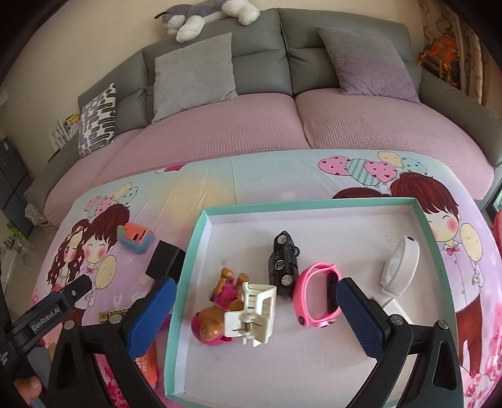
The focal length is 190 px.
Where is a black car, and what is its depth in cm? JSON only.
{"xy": [284, 267], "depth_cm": 17.6}
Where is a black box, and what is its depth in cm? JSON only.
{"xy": [165, 260], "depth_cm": 21.8}
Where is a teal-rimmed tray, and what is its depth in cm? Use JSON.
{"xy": [188, 267], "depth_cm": 20.5}
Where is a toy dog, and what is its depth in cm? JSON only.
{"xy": [216, 310], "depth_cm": 15.8}
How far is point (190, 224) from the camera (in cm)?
27.8
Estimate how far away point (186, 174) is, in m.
0.363
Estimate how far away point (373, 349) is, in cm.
5.7
